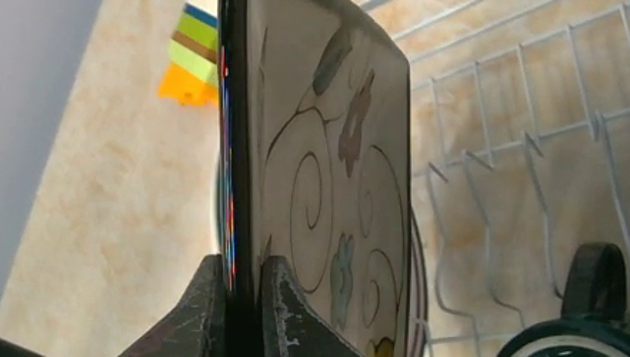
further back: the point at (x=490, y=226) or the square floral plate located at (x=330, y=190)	the point at (x=490, y=226)
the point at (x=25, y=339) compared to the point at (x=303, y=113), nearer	the point at (x=303, y=113)
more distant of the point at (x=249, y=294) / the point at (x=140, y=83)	the point at (x=140, y=83)
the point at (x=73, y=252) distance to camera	71.7 cm
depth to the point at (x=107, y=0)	76.2 cm
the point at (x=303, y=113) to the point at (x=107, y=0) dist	69.2 cm
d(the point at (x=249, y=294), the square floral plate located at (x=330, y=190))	6.0 cm
